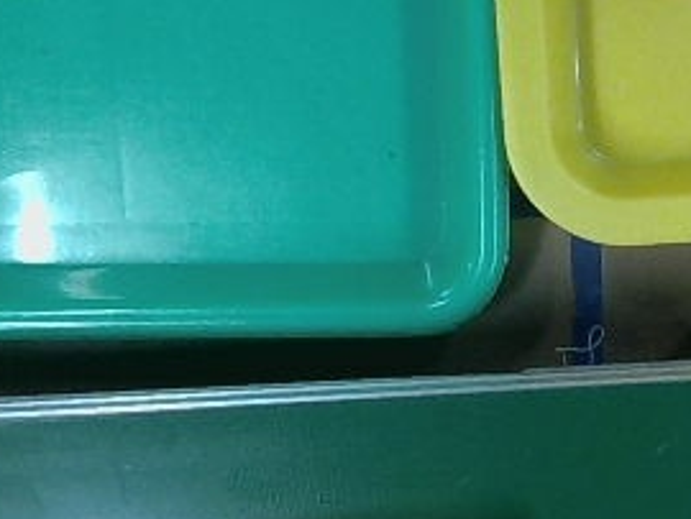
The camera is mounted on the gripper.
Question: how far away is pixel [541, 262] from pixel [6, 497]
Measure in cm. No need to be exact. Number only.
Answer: 18

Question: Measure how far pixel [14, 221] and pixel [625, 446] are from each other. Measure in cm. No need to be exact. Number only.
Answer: 22

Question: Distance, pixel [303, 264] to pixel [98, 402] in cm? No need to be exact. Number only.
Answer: 8

